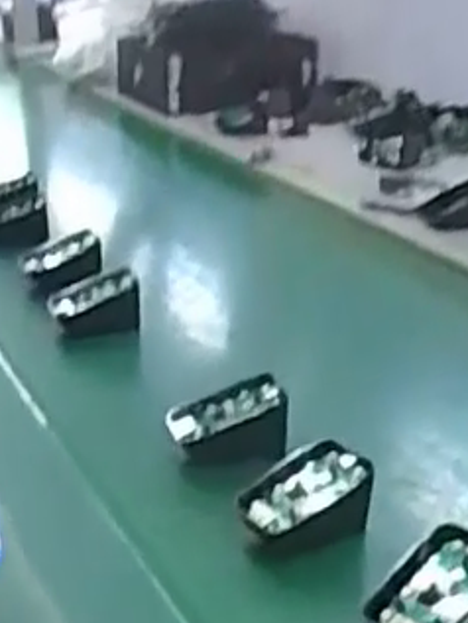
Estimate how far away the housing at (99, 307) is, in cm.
91.3
